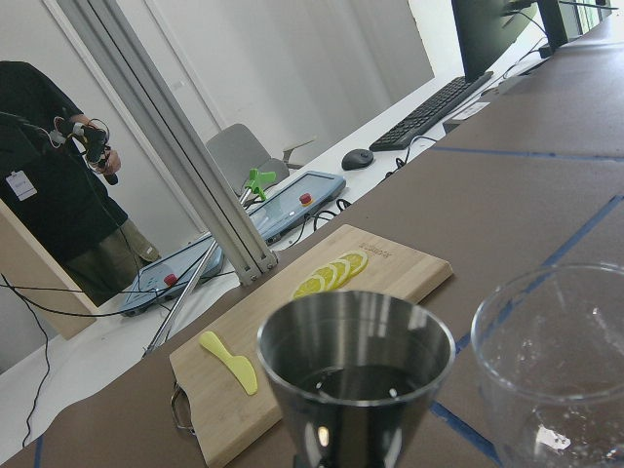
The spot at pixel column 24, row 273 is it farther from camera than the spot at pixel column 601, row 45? yes
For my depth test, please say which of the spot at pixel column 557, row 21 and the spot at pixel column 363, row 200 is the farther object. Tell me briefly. The spot at pixel column 557, row 21, I'd say.
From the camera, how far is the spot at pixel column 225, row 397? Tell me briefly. 19.7 inches, roughly.
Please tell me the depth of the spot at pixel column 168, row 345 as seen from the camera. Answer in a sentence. The spot at pixel column 168, row 345 sits about 27.4 inches away.
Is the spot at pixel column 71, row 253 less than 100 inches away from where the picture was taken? yes
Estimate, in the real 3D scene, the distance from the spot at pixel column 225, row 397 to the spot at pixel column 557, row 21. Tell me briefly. ~42.0 inches
